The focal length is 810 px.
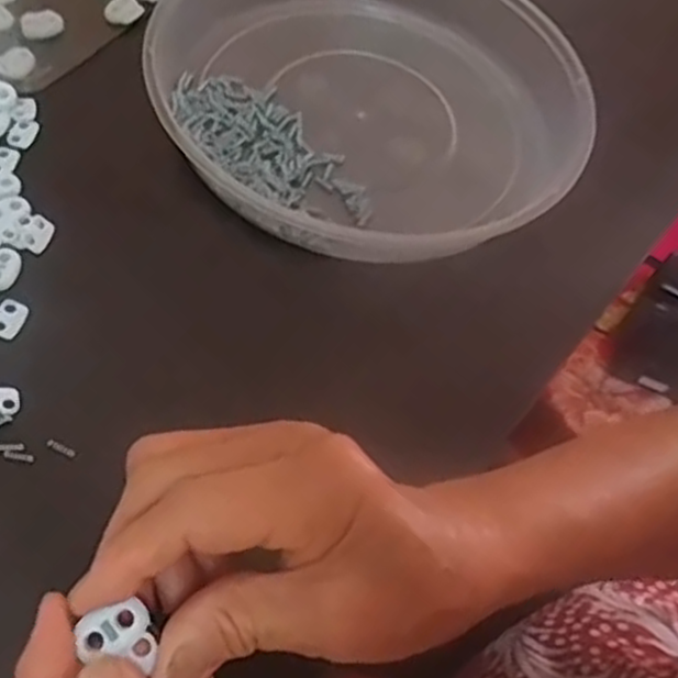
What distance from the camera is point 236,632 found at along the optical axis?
228mm

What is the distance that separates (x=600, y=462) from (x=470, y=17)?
1.026 ft

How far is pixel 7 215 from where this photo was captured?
37.8 cm

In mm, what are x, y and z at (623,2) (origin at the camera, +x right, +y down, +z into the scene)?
(238, -283, 703)

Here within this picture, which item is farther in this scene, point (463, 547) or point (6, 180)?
point (6, 180)

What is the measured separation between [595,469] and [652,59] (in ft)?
1.722

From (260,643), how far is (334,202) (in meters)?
0.251

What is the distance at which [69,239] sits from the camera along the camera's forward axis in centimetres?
38.3

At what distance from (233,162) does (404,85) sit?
127mm

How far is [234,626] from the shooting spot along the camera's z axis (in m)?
0.228

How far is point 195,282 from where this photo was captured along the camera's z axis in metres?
0.398

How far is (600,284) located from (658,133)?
4.56 inches

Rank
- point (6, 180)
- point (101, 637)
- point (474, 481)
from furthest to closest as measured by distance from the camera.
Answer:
point (6, 180), point (474, 481), point (101, 637)

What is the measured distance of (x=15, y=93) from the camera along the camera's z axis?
0.413m

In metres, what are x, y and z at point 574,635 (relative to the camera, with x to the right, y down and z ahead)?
(0.112, 0.142, 0.396)

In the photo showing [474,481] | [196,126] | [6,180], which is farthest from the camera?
[196,126]

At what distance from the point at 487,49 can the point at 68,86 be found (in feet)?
0.820

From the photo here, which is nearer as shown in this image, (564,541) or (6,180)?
(564,541)

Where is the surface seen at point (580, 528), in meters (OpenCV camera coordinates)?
(0.080, 0.063, 0.277)

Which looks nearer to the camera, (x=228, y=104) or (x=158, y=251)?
(x=158, y=251)

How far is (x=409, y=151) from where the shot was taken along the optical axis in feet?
1.479

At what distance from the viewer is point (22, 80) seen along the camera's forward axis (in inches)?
16.68

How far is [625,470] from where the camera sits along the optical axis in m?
0.308
